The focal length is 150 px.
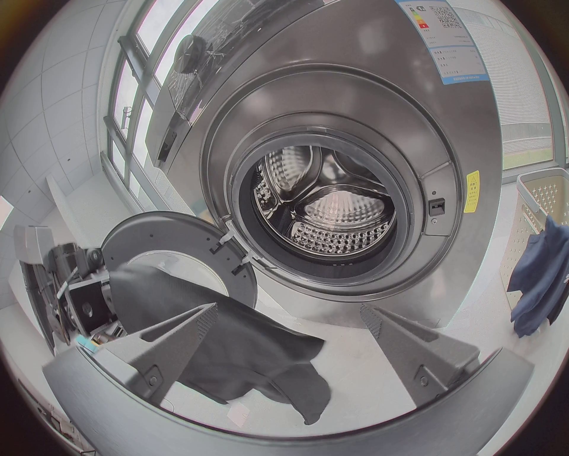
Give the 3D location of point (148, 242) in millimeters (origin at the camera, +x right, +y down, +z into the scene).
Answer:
(-306, 34, 274)

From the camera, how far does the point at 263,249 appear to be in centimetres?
37.2

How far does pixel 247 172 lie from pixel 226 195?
0.09m

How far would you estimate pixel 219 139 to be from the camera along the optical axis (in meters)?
0.22

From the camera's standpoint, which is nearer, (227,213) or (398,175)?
(398,175)

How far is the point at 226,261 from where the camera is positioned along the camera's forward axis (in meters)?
0.36

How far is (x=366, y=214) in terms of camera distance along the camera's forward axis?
51.2 cm

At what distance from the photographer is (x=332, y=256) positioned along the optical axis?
1.289 ft

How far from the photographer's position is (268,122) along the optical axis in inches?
6.90

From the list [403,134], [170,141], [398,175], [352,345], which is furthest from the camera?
[352,345]

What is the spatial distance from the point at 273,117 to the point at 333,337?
0.68 m

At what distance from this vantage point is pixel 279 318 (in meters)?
0.69

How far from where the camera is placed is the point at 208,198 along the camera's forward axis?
0.33 m

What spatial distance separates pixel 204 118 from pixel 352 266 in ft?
1.34

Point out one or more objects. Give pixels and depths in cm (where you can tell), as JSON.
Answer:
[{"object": "garment", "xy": [237, 348]}, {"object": "drum", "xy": [332, 207], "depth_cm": 56.1}]

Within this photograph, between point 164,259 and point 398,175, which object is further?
point 164,259

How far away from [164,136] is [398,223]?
1.440ft

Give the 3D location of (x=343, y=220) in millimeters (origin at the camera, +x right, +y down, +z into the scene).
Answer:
(221, -29, 562)
